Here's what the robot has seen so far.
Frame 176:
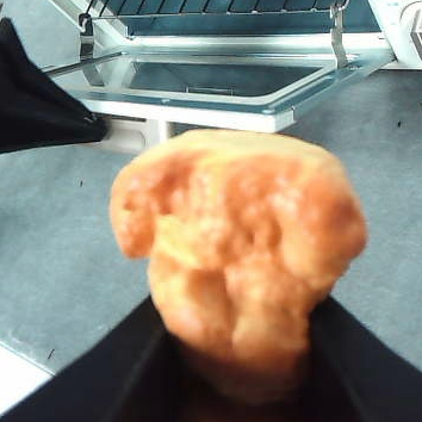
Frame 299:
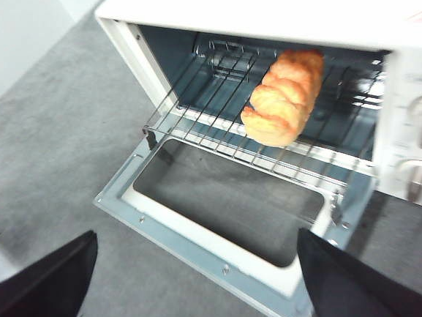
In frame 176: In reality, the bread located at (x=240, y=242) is 39 millimeters wide.
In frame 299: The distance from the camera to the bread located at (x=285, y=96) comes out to 307 millimeters.
